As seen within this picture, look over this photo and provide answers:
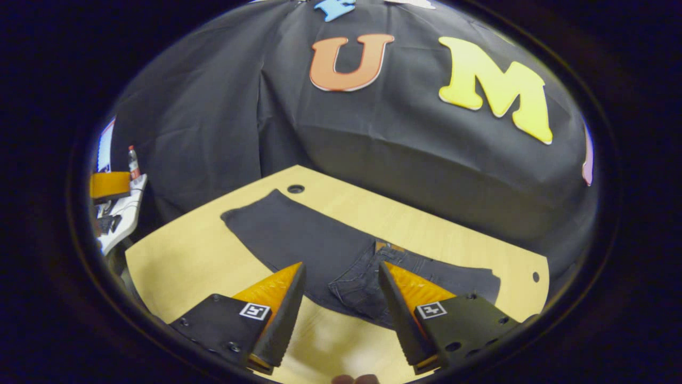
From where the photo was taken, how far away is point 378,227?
0.400m

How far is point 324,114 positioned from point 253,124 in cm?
39.3

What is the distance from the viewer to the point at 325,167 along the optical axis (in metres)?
0.638

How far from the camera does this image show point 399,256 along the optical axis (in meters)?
0.277

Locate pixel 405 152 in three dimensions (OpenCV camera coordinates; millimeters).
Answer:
(177, -138, 443)

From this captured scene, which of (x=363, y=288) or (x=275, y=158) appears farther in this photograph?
(x=275, y=158)

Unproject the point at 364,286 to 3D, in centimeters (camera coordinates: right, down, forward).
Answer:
(3.3, 15.5, 22.4)

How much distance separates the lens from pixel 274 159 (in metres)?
0.779

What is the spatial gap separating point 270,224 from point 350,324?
11.12 inches

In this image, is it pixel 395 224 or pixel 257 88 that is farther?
pixel 257 88

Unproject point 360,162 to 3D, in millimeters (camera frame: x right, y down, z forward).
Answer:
(60, -123, 544)

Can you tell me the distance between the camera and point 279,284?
0.103m

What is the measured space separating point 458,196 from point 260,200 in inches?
21.80

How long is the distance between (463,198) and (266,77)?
0.952 meters

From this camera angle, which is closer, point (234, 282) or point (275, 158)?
point (234, 282)

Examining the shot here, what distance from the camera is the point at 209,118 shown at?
1.846ft

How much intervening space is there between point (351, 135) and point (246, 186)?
39.3 centimetres

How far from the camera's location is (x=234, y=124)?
66.2 cm

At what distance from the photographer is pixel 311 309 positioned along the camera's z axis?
0.202m

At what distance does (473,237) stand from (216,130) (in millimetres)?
1144

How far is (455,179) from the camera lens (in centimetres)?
38.8

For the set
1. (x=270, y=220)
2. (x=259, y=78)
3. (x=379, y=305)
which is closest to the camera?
(x=379, y=305)

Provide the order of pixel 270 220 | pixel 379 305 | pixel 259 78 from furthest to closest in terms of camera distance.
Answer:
pixel 259 78, pixel 270 220, pixel 379 305
